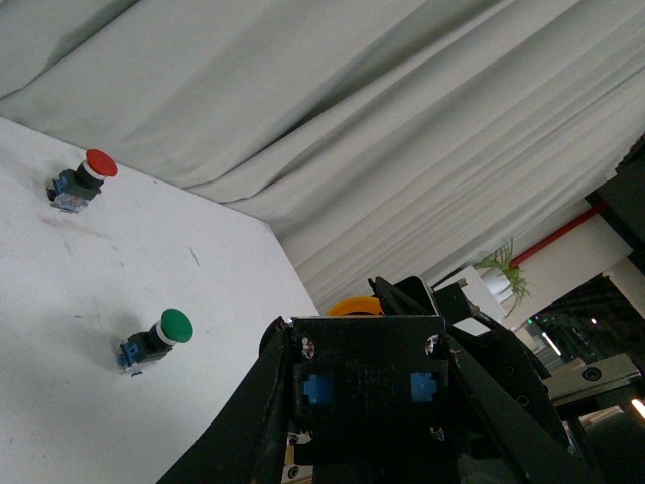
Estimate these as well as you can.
At what distance from the camera does the red-capped button at (x=84, y=178) appear?
~0.450 m
Which object lies further away from the lens, the surface at (x=420, y=124) or the surface at (x=256, y=410)?
The surface at (x=420, y=124)
does the surface at (x=317, y=340) sit further than 0.041 m away from the lens
Write 1 for yes and 0 for no.
1
